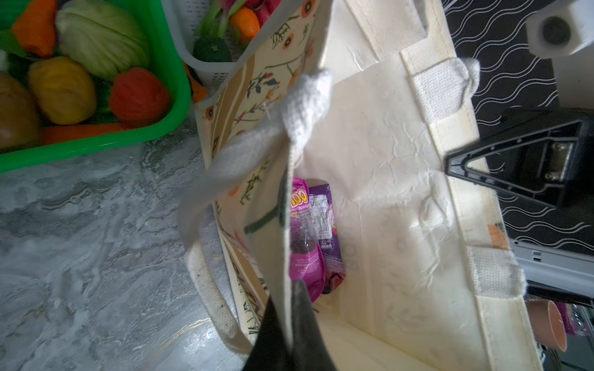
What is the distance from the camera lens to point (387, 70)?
0.585ft

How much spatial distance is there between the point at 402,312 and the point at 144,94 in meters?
0.405

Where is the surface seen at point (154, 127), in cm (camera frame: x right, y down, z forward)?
(-17.3, -5.4, 26.1)

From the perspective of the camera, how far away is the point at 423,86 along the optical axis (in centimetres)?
16.5

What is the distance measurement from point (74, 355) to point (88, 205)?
174mm

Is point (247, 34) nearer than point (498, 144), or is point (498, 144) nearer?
point (498, 144)

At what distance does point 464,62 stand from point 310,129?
15.8 centimetres

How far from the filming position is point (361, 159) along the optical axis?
0.253 m

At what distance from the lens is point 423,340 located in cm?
22.4

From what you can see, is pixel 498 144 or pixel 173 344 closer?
pixel 498 144

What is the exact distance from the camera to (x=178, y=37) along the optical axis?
0.284 metres

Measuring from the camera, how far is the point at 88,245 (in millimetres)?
284

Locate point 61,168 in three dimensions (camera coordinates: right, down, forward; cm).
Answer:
(-32.1, -0.5, 28.8)

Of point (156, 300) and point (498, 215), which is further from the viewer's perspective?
point (156, 300)

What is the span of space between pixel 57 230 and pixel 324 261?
0.361 metres

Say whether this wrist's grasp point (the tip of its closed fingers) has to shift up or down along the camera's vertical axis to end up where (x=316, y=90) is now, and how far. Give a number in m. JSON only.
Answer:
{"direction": "up", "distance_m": 0.077}

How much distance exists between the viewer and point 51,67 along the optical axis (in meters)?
0.253

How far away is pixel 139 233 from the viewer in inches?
12.20

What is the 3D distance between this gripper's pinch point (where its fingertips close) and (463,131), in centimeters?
18.3

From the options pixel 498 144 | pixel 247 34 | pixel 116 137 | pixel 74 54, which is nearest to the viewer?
pixel 498 144

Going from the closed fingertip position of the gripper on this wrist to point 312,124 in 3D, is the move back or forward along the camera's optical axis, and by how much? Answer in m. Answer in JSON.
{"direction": "back", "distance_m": 0.022}

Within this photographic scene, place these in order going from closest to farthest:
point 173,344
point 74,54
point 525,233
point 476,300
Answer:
point 476,300, point 74,54, point 173,344, point 525,233

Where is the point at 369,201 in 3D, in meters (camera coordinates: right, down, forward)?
(0.100, 0.033, 0.267)

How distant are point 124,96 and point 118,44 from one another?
0.230 feet

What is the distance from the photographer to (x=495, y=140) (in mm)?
164

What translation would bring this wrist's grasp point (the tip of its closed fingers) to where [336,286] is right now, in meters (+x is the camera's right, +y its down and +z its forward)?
(0.066, 0.102, 0.208)

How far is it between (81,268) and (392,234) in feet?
1.333
